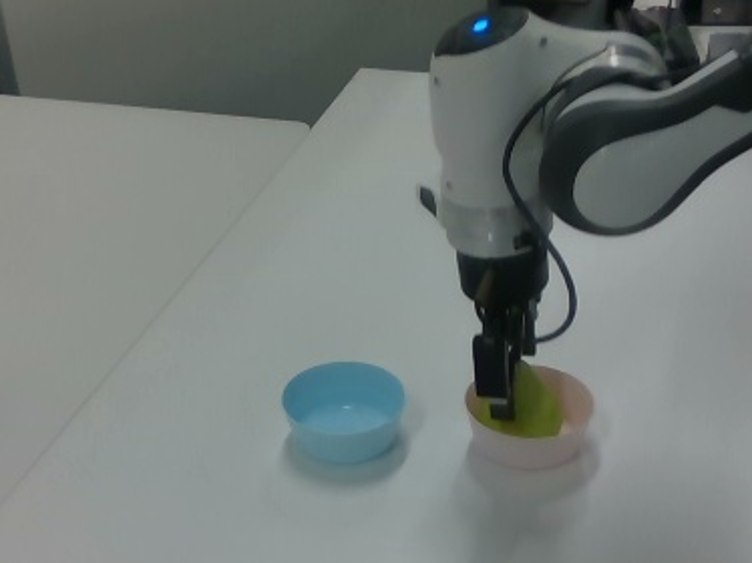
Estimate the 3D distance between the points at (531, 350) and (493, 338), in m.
0.134
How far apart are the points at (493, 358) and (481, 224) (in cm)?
11.6
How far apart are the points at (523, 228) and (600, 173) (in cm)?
13.9
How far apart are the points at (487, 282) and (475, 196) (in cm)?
8.5
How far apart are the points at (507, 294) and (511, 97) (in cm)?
17.4
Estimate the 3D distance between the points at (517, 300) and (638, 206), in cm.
18.7
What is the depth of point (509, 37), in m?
0.866
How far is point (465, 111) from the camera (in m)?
0.894
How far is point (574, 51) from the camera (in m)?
0.883
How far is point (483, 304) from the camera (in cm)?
101.0
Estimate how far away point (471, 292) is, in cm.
101.2
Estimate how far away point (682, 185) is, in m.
0.825
